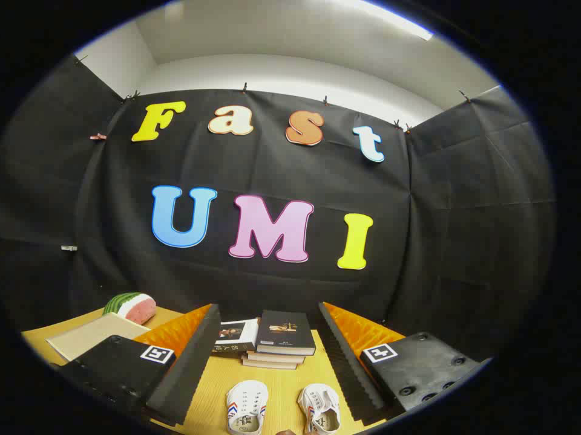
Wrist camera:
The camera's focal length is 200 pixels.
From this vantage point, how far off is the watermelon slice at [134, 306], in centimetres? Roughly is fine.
about 46cm
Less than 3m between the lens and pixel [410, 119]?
yes
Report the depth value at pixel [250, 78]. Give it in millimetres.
about 1094mm
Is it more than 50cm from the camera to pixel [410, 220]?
yes
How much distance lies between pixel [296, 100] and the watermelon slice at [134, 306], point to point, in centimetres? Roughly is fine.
about 150cm
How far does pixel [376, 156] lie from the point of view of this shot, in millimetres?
about 1134mm
